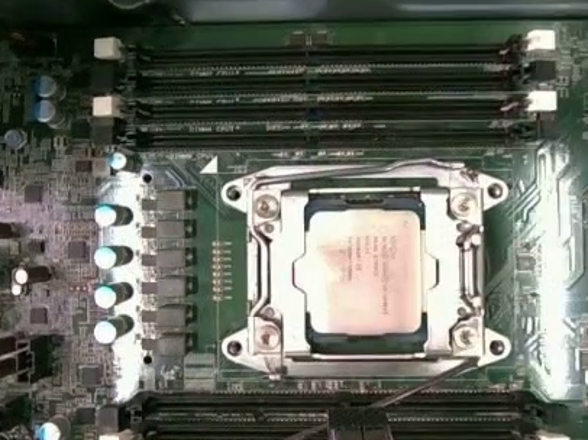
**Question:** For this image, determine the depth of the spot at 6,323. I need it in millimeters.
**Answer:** Maybe 216mm.

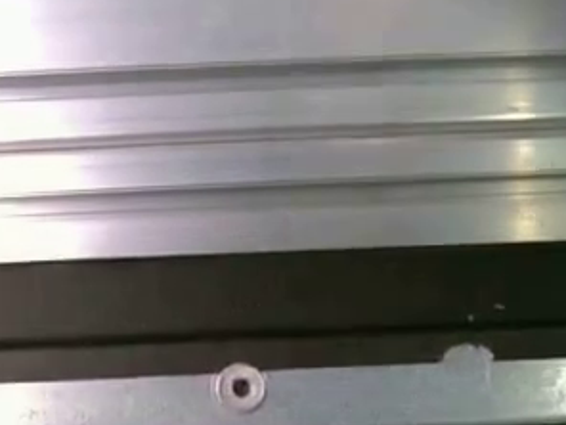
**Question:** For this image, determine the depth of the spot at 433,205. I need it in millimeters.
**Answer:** Maybe 260mm.

